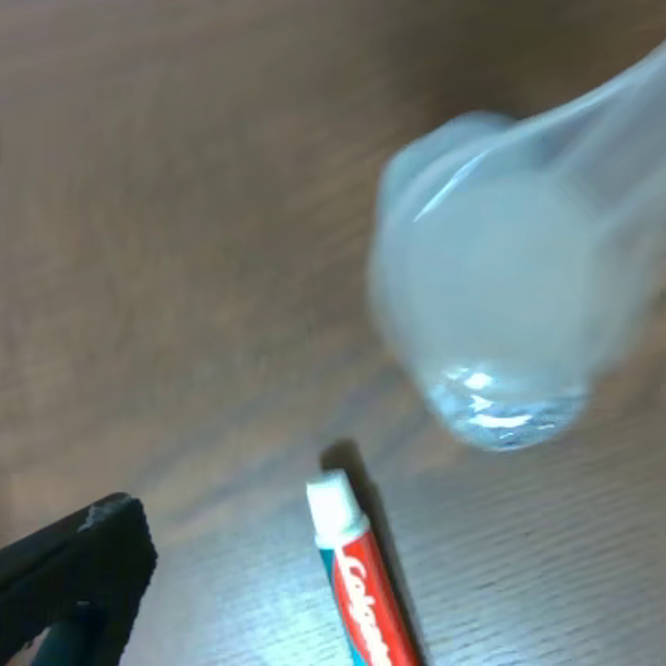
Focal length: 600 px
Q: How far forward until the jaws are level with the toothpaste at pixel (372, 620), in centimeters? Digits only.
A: 9.1
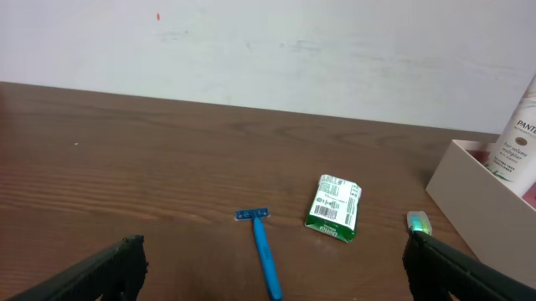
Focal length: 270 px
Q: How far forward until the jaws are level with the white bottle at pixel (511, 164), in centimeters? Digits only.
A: 19.7
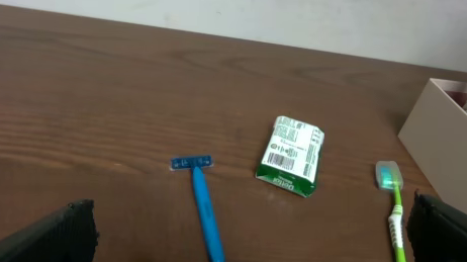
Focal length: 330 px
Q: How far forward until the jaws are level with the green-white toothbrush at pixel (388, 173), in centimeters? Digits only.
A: 21.3
